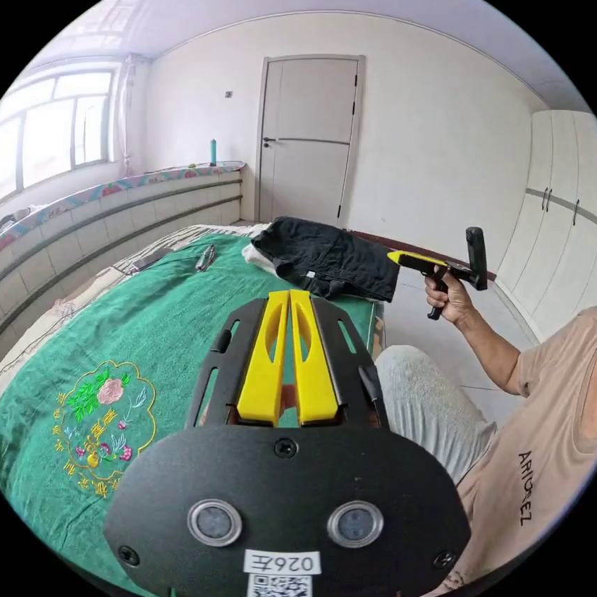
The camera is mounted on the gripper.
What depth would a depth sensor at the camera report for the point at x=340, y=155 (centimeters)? 165.5 centimeters.
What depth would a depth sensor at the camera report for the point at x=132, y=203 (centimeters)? 92.0 centimeters.
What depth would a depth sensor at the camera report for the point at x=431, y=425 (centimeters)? 24.0 centimeters.
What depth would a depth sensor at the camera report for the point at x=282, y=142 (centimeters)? 169.6 centimeters.
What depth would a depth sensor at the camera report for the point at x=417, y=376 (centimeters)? 29.0 centimeters.
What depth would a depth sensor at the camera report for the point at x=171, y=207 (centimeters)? 125.9 centimeters.
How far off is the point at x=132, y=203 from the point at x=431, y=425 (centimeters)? 167.9 centimeters.
